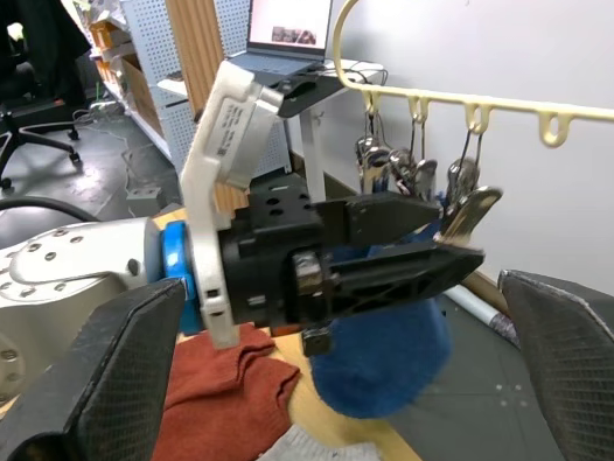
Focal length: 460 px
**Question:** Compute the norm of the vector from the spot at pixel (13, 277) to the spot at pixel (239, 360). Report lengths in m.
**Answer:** 0.247

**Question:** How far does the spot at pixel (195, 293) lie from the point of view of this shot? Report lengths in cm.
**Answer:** 18.7

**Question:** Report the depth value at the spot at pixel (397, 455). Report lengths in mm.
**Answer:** 321

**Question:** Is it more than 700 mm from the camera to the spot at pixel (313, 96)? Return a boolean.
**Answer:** True

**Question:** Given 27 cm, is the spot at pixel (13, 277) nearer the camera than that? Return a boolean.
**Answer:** True

